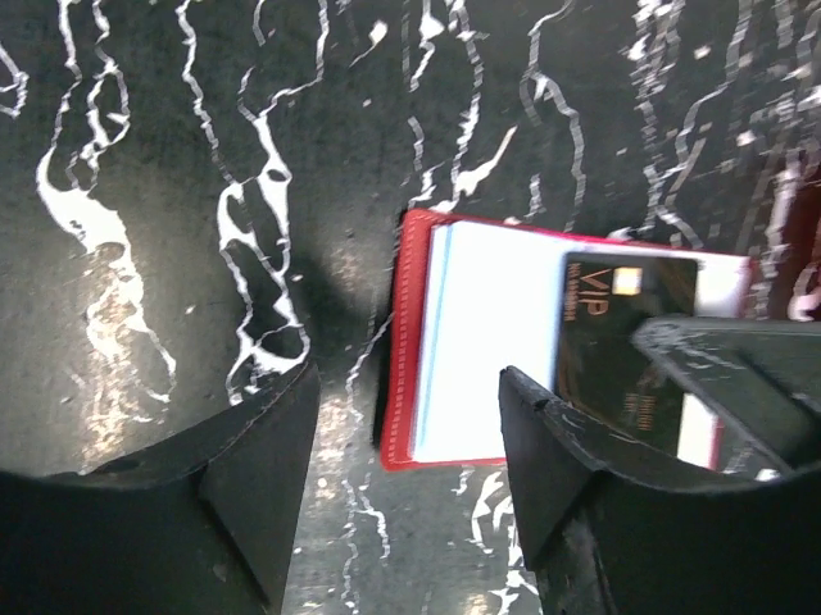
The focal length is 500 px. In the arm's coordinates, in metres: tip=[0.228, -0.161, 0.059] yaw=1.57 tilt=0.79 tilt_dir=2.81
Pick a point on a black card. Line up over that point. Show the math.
Black card: pixel (625, 336)
Where the gripper would land: (365, 344)
Error right in the image ~ 0.106 m
Error up in the image ~ 0.002 m
Image right, in the arm's axes = (cos(yaw), sin(yaw)) = (cos(1.57), sin(1.57)) = (0.001, 1.000)
Image up, in the arm's axes = (-sin(yaw), cos(yaw)) = (-1.000, 0.001)
Move = error right * image right + error up * image up = 0.106 * (0.001, 1.000) + 0.002 * (-1.000, 0.001) = (-0.002, 0.106) m
Target = tip + move = (0.228, -0.161) + (-0.002, 0.106) = (0.226, -0.055) m
Length of the move = sqrt((-0.002)**2 + 0.106**2) = 0.106 m
Lined up already (within 0.02 m)? 0.106 >= 0.02, so no
